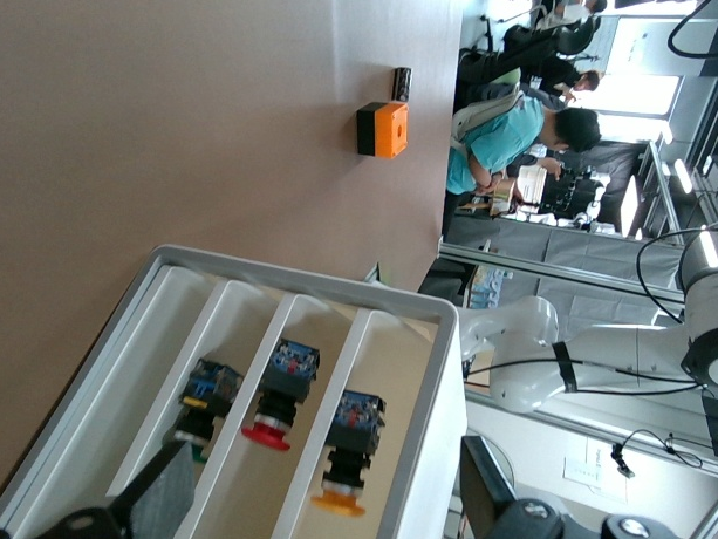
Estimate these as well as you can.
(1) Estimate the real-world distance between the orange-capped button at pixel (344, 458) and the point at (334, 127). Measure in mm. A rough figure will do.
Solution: 542mm.
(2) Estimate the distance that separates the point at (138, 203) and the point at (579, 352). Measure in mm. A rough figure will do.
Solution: 750mm.
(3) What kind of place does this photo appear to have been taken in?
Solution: A robotics lab or workshop
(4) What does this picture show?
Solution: A robot's gripper is over a light grey divided tray holding push-button switches on a brown table, with an orange and black box nearby and a white robot arm and people in the background.
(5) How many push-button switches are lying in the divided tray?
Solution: There are three push-button switches in the tray.
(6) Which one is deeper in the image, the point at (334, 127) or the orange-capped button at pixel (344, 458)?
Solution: The point at (334, 127).
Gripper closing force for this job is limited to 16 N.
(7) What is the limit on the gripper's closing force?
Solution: 16 N
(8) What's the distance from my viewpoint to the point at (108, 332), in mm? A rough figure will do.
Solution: 387mm.
